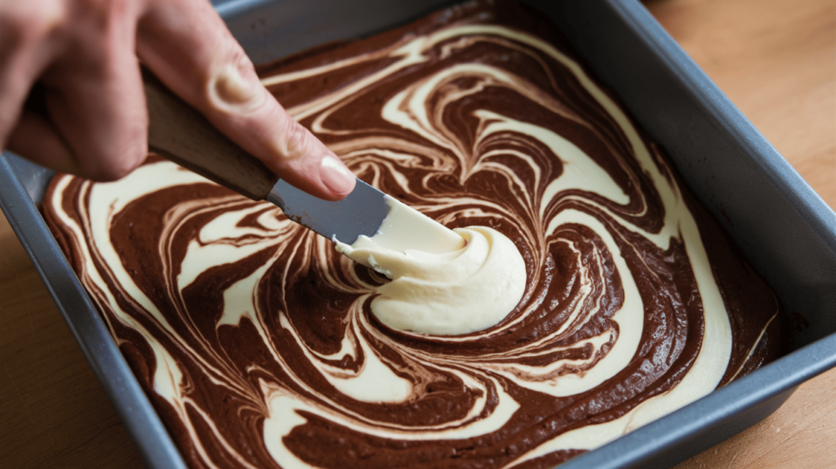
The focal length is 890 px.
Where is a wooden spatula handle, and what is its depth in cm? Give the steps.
Position in the image: (201, 143)
Edges: (142, 79), (266, 194)
Apparent size = sqrt((266 - 142)^2 + (194 - 79)^2) = 169 px
Real size: about 5.6 cm
Depth = focal length * real size / apparent size = 890 * 5.6 / 169 = 29.5 cm
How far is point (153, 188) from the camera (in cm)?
40.5
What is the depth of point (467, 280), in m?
0.352
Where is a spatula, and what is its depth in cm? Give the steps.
Position in the image: (263, 184)
Edges: (149, 121), (451, 249)
Apparent size = sqrt((451 - 149)^2 + (249 - 121)^2) = 328 px
Real size: about 11.5 cm
Depth = focal length * real size / apparent size = 890 * 11.5 / 328 = 31.2 cm
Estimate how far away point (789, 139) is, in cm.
43.4
